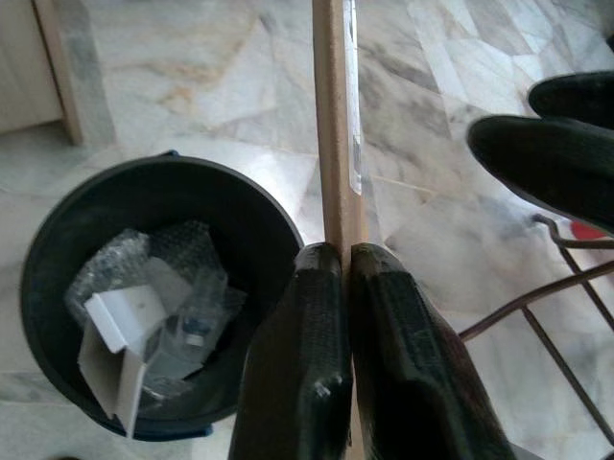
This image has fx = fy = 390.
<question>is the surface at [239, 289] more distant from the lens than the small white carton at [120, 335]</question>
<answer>yes</answer>
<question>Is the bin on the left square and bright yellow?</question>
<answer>No, the bin is round and black.</answer>
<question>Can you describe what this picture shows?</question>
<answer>A dark gripper holds a flat brown piece with a clear strip on it, above a stone-patterned floor with a round black bin of discarded packaging on the left and some dark rounded objects and thin metal rods on the right.</answer>
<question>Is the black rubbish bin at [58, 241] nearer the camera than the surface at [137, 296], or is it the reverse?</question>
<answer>the black rubbish bin at [58, 241]</answer>
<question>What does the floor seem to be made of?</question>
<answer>It seems to be made of marble or marble-look tile.</answer>
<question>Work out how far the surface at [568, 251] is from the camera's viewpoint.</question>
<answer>108.5 cm</answer>
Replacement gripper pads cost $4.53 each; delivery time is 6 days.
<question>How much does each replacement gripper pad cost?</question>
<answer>Each replacement gripper pad costs $4.53.</answer>
